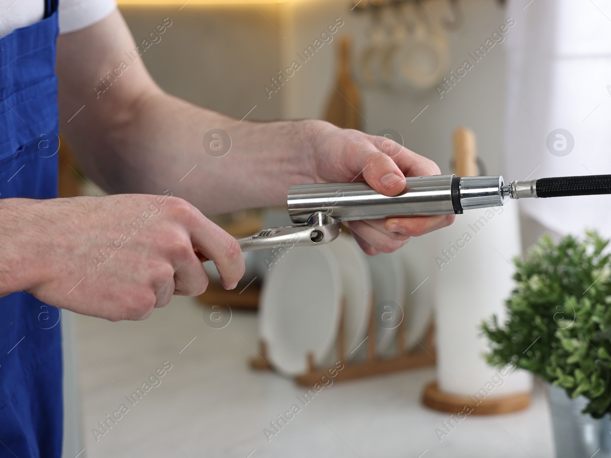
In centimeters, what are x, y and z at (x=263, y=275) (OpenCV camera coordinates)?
(-11, 13, 167)

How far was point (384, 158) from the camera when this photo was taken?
471 millimetres

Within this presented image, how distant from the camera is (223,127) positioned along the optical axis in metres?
0.60

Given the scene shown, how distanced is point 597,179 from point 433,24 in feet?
3.61

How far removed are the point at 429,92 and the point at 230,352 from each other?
29.9 inches

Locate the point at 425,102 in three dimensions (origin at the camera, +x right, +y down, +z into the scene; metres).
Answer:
(0.29, -0.30, 1.49)

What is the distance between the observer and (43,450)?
56cm

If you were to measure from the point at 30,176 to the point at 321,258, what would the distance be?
2.36 ft

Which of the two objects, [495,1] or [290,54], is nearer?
[495,1]

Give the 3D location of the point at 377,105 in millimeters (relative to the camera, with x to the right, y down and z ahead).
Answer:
(194, -335, 1671)

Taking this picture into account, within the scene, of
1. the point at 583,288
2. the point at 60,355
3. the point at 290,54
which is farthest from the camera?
the point at 290,54

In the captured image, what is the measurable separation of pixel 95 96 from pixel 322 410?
64 cm

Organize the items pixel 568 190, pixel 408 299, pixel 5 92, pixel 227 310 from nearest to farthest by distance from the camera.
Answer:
pixel 568 190, pixel 5 92, pixel 408 299, pixel 227 310

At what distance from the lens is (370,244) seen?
21.5 inches

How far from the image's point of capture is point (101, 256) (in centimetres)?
37

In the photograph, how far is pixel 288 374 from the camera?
1.19 m

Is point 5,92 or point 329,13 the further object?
point 329,13

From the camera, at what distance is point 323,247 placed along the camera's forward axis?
3.94 feet

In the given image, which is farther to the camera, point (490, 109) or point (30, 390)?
point (490, 109)

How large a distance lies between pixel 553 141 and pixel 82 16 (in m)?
0.75

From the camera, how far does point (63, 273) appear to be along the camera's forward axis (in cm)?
36

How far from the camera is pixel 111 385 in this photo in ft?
3.87

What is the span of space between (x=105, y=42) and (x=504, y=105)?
0.84 m
